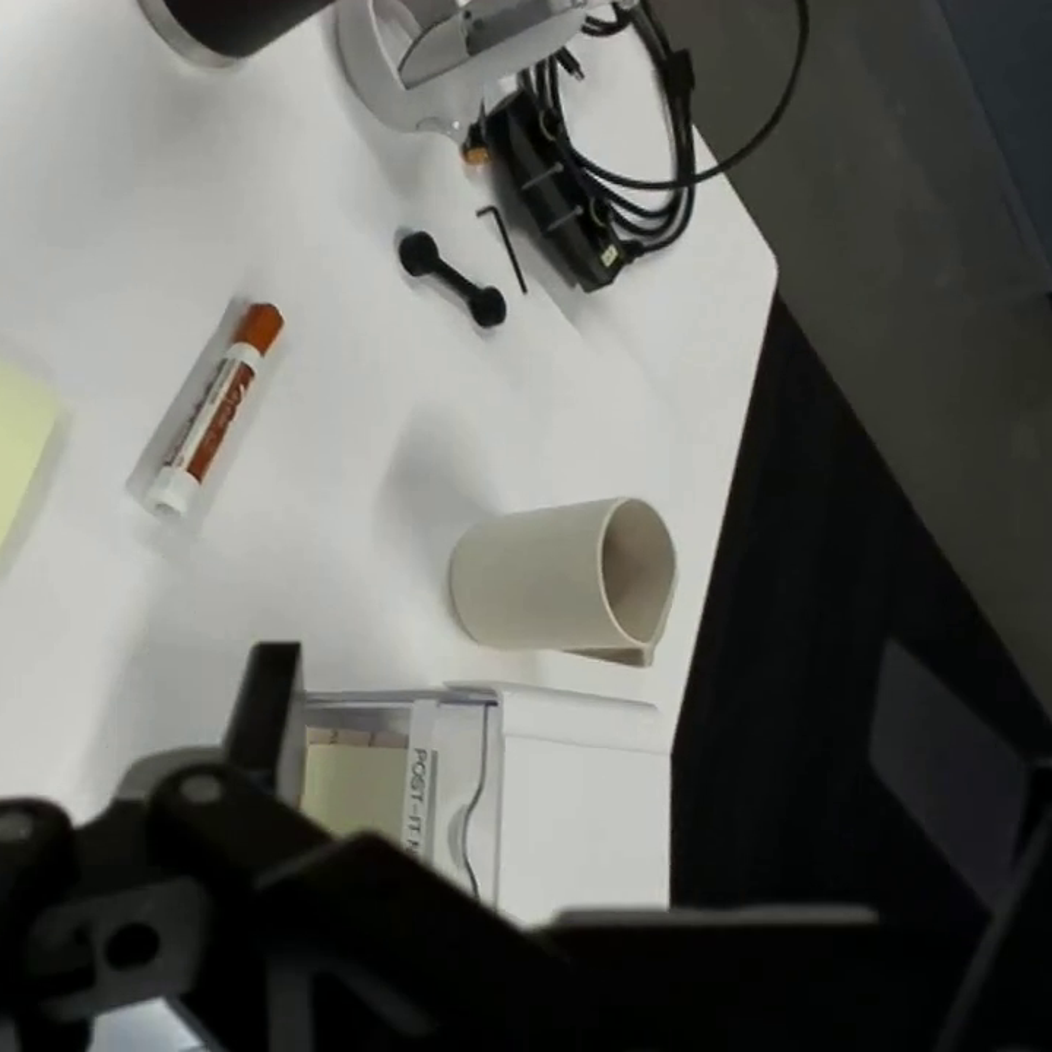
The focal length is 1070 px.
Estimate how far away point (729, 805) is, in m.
2.23
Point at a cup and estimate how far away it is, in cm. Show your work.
Location: (560, 572)
Endpoints: (452, 559), (672, 587)
Size in the image = √((672 - 452)² + (587 - 559)²) = 222 px
Actual size ≈ 12.0 cm
Depth = focal length × actual size / size in the image = 1070 × 12.0 / 222 = 57.8 cm
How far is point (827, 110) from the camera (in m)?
2.98
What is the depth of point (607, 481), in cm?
71.6
